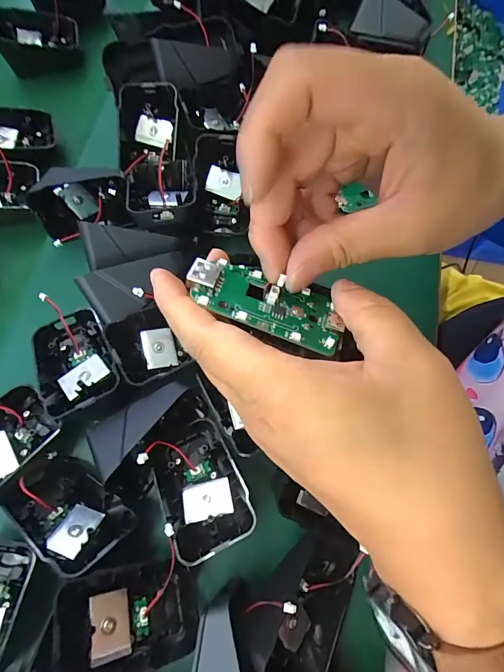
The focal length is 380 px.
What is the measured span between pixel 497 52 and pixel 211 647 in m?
0.960

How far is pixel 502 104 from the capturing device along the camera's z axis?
67.3cm

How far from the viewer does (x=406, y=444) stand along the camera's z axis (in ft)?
0.359

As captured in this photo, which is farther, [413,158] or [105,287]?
[105,287]

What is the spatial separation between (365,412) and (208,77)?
0.295m

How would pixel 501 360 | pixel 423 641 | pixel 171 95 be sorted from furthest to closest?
pixel 171 95 > pixel 501 360 > pixel 423 641

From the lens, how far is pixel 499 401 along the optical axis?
0.224m

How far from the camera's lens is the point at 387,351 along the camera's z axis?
12.9 cm

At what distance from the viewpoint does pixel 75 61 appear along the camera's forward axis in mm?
344

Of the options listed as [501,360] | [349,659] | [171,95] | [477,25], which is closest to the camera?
[349,659]

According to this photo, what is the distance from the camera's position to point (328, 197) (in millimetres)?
168

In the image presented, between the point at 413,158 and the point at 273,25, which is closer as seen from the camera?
the point at 413,158

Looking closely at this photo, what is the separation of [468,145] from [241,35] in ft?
0.863

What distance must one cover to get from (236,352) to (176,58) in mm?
266

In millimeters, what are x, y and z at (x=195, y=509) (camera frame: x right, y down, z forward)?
(-32, 98, 213)

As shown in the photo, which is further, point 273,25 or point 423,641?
point 273,25

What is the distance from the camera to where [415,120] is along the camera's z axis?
0.117 metres

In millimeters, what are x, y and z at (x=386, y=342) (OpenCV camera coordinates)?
(47, 2, 131)

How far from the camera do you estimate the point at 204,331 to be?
13.3 cm

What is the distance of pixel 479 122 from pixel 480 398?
0.548ft

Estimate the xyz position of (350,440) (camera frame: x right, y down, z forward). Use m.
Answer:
(0.030, 0.031, 0.112)

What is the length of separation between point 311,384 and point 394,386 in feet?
0.085

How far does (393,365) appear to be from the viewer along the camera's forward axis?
0.124 metres
